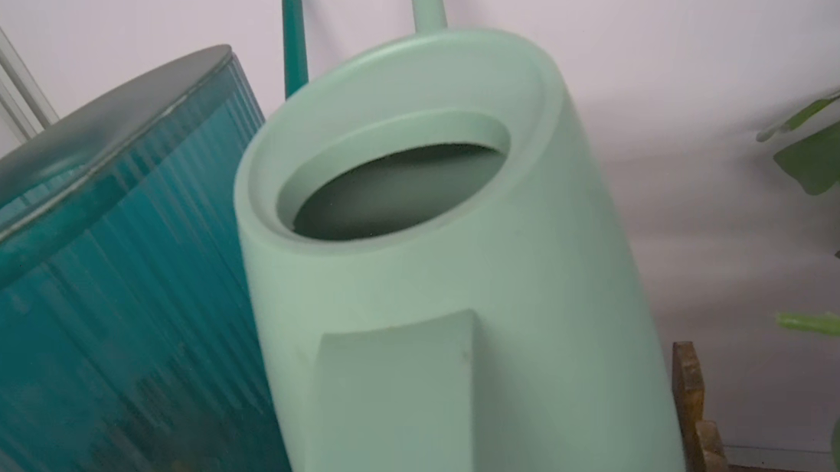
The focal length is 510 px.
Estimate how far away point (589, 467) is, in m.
0.108
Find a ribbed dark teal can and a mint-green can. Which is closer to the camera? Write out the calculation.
Ribbed dark teal can: at (55, 322), depth ≈ 13.7 cm
Mint-green can: at (446, 307), depth ≈ 9.0 cm
Depths: 9.0 < 13.7
Closer: mint-green can
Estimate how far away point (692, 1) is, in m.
0.278
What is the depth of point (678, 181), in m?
0.339
